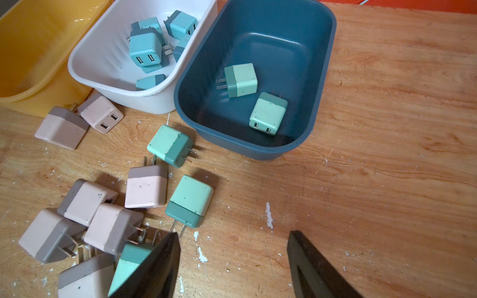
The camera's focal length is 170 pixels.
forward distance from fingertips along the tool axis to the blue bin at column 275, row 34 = 29.7 centimetres.
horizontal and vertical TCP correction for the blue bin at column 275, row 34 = Right 7.5 centimetres and up 12.0 centimetres.
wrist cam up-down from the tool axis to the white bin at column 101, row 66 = Up 7.3 centimetres.
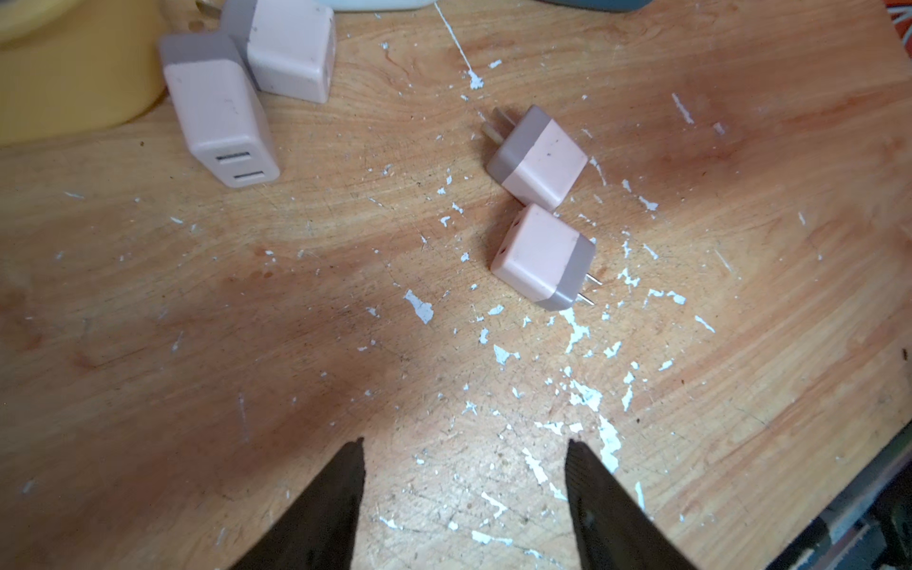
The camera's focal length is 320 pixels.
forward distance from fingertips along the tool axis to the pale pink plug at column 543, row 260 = 9.1 centimetres.
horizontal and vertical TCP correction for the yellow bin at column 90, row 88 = Left 14.0 centimetres and up 9.3 centimetres.
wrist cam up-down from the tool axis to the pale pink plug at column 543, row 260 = Up 1.9 centimetres.
